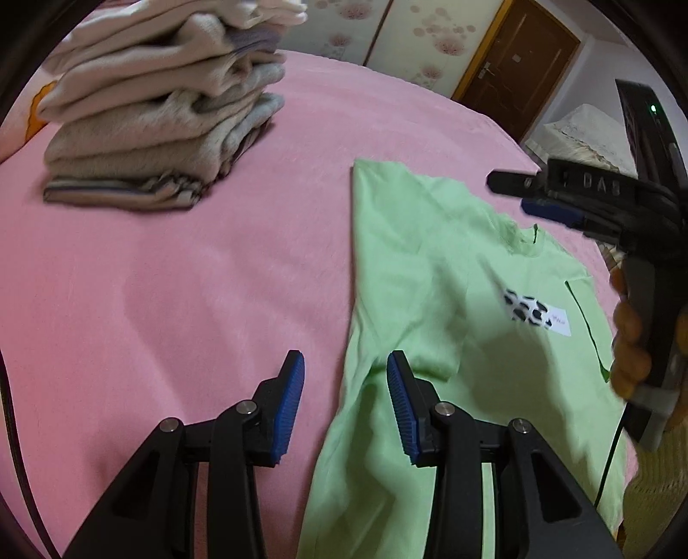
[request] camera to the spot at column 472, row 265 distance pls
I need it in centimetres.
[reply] About 23.5 centimetres.
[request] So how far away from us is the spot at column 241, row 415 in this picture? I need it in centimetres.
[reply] About 6.9 centimetres.
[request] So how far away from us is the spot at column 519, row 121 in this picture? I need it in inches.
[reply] Somewhere near 72.5 inches.
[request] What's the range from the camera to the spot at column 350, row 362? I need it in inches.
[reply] 5.5 inches, roughly.
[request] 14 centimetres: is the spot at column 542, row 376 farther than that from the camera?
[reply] yes
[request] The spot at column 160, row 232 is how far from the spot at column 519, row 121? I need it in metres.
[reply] About 3.091 metres.
